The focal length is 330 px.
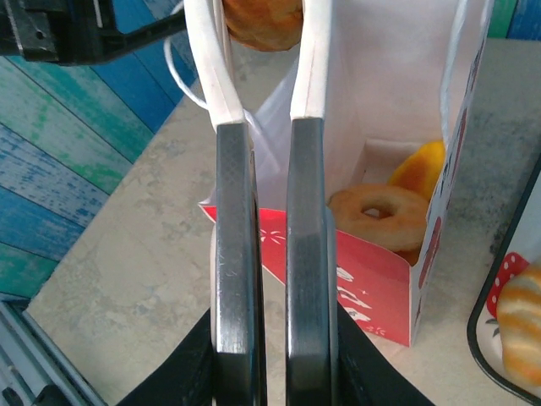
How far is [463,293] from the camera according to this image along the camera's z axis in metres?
0.348

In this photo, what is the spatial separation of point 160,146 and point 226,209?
0.602 metres

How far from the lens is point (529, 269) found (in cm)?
31.6

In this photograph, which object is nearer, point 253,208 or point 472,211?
point 253,208

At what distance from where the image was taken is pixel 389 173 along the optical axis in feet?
1.396

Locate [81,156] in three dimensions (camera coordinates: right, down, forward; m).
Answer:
(-0.353, -0.082, 0.614)

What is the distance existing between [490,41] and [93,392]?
754 mm

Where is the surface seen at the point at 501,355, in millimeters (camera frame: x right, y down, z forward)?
(216, 145, 307)

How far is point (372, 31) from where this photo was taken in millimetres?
272

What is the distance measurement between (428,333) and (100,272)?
484 millimetres

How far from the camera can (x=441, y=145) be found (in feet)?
1.156

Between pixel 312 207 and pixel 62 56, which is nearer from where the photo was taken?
pixel 312 207

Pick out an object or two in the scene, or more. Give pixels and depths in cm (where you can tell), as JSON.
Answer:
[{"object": "ring doughnut", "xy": [380, 216]}, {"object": "orange-yellow pastry", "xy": [420, 169], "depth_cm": 35.8}, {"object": "round orange bun", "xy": [264, 21]}]

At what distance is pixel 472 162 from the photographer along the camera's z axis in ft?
1.343

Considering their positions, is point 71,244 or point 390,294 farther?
point 71,244

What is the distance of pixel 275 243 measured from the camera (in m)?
0.197

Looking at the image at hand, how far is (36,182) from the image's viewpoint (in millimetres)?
566

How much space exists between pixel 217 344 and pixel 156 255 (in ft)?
1.567
